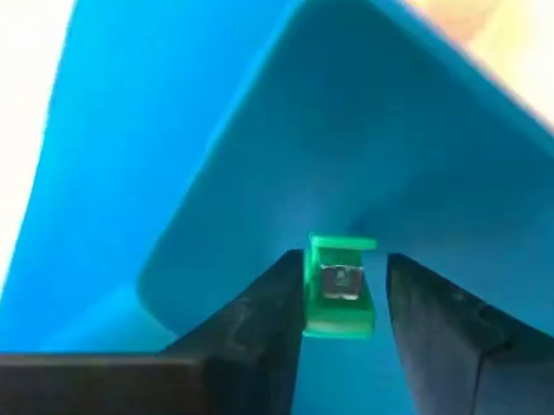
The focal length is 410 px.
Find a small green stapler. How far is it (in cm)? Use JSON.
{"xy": [340, 286], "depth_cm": 10.1}
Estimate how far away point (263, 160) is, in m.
0.136
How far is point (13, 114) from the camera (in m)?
0.169
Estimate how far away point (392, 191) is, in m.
0.125
